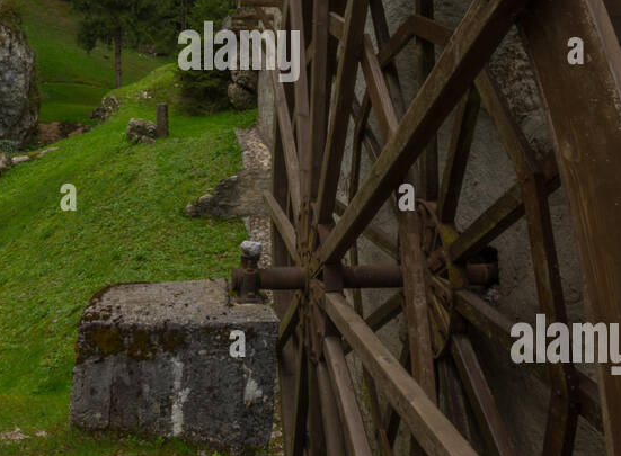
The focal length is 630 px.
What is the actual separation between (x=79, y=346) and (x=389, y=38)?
9.46 feet

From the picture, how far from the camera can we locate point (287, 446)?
14.1 ft

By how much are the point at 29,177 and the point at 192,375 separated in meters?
12.5

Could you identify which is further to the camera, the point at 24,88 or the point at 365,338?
the point at 24,88

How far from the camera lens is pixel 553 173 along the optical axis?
2455 mm

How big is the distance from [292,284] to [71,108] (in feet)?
72.7

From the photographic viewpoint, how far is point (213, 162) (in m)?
12.3

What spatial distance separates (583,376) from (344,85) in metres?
1.46

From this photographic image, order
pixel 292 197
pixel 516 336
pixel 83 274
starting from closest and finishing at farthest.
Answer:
1. pixel 516 336
2. pixel 292 197
3. pixel 83 274

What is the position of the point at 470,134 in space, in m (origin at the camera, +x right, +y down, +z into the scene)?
(0.72, -0.45, 2.94)

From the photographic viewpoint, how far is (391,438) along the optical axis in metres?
3.63

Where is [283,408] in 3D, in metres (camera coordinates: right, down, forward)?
(-0.23, 1.21, 4.73)

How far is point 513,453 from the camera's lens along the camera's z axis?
2.59 metres

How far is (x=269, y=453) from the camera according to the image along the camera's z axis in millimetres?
5020

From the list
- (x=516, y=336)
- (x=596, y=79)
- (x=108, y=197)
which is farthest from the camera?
(x=108, y=197)

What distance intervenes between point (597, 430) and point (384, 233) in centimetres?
189

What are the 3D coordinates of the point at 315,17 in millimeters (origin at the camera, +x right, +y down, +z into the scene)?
(18, -1099, 3121)

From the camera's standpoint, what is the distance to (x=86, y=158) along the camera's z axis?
48.7ft

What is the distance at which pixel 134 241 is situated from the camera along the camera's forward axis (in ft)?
32.5

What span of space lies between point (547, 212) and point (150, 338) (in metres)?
2.81

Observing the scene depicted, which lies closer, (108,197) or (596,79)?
(596,79)

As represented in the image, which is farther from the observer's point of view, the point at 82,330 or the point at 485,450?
the point at 82,330

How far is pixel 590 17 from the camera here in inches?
54.6
